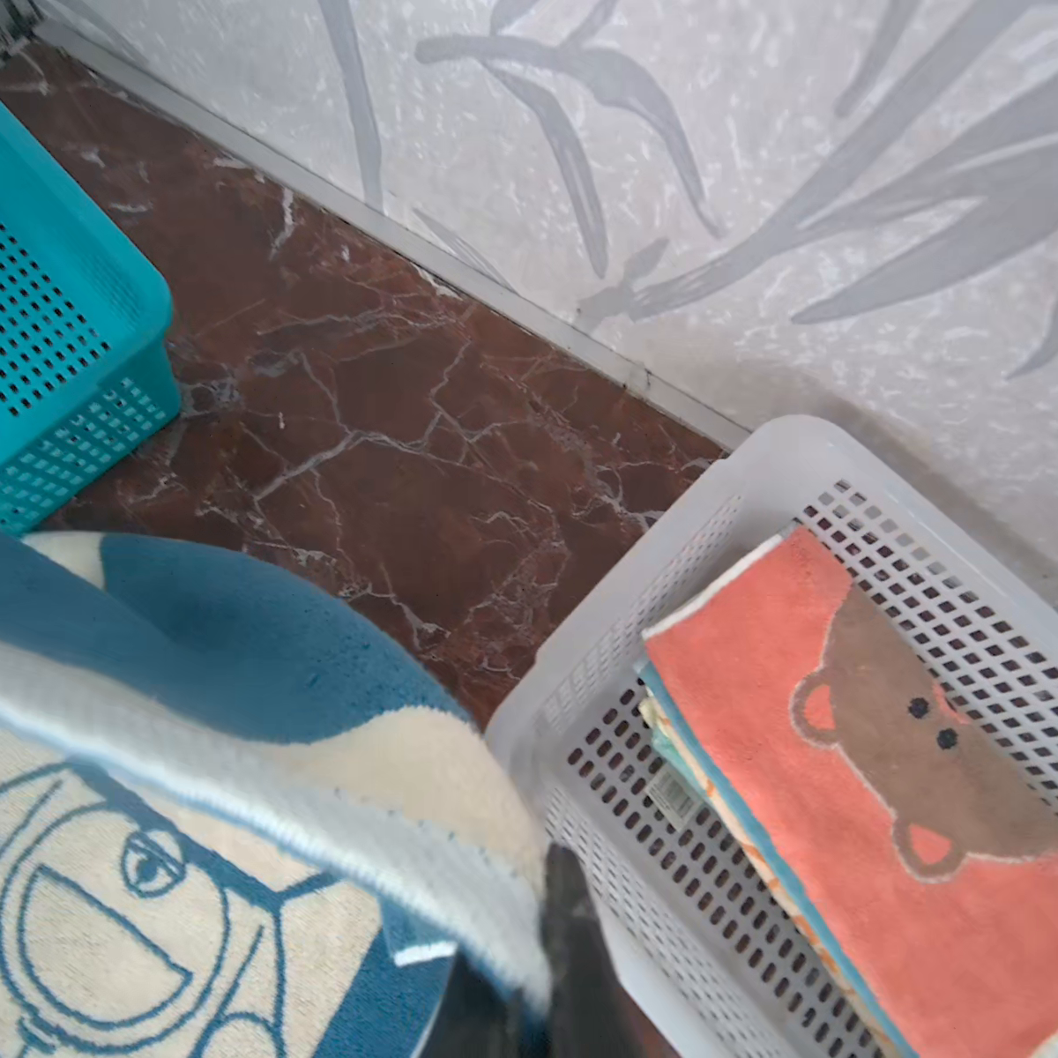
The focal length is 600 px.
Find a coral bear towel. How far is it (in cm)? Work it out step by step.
Location: (890, 779)
Edges: (786, 901), (989, 743)
Size in pixels = √((989 − 786)² + (901 − 743)²) = 257 px
Physical size ≈ 13.8 cm
Distance = focal length × physical size ÷ size in pixels = 600 × 13.8 ÷ 257 = 32.2 cm
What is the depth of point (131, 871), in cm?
34.0
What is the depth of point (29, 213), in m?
0.433
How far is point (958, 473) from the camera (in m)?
0.393
